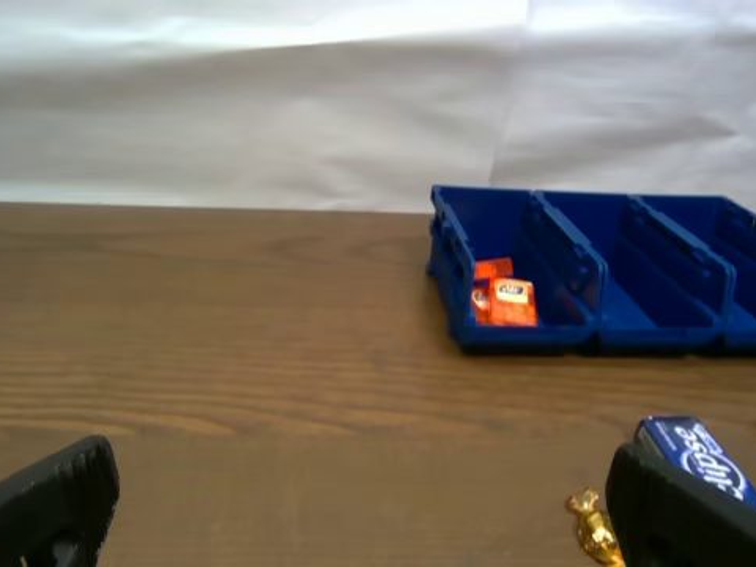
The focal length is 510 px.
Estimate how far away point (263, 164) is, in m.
0.587
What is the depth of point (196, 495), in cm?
28.1
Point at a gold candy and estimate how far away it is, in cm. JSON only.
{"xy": [594, 533], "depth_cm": 26.9}
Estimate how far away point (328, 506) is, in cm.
28.0
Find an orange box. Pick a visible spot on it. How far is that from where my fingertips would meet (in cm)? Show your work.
Where the fingertips would meet: pixel (353, 474), depth ~ 9.6 cm
Orange box: pixel (511, 292), depth ~ 41.5 cm
Forward = object depth - fingertip depth = 41.5 - 9.6 = 31.9 cm
Right of the fingertips ~ 12.9 cm
Down from the fingertips ~ -3.0 cm
Distance = sqrt(forward**2 + right**2 + down**2) = sqrt(31.9**2 + 12.9**2 + (-3.0)**2) = 34.5 cm
